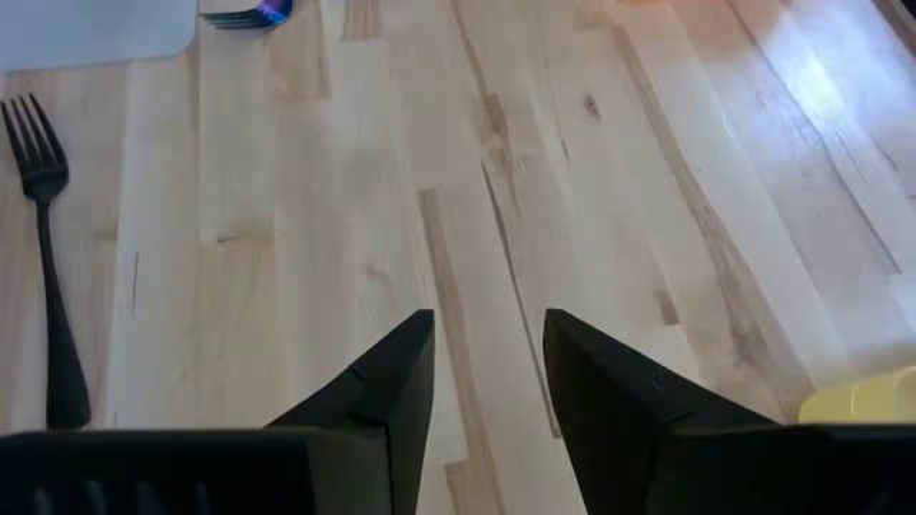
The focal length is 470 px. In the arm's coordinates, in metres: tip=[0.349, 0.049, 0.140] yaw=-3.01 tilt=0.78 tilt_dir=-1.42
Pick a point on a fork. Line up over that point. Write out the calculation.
Fork: pixel (39, 156)
Spot straight below the gripper: (485, 407)
Gap right in the picture ≈ -0.272 m
Gap up in the picture ≈ 0.146 m
Picture right, in the arm's axes = (cos(yaw), sin(yaw)) = (cos(-3.01), sin(-3.01)) = (-0.991, -0.131)
Picture up, in the arm's axes = (-sin(yaw), cos(yaw)) = (0.131, -0.991)
Move = gap right * picture right + gap up * picture up = -0.272 * (-0.991, -0.131) + 0.146 * (0.131, -0.991) = (0.289, -0.109) m
Target = tip + move = (0.349, 0.049) + (0.289, -0.109) = (0.638, -0.060) m
Distance to move = sqrt(0.289^2 + (-0.109)^2) = 0.309 m
Lined up already (within 0.02 m)? 0.309 >= 0.02, so no
